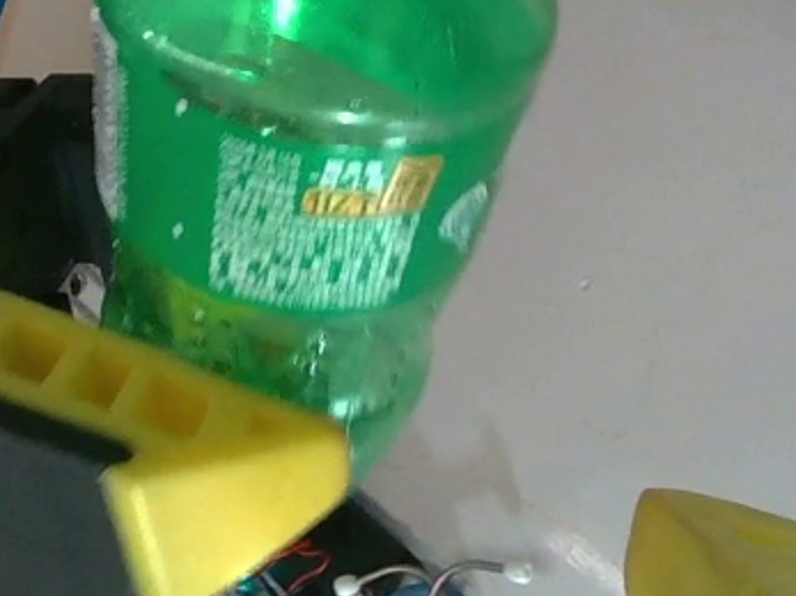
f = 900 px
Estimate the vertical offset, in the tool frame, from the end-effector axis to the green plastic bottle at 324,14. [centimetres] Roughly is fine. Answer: It's 5 cm up in the gripper's frame.
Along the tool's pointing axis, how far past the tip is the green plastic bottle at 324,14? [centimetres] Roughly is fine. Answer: Still 3 cm.
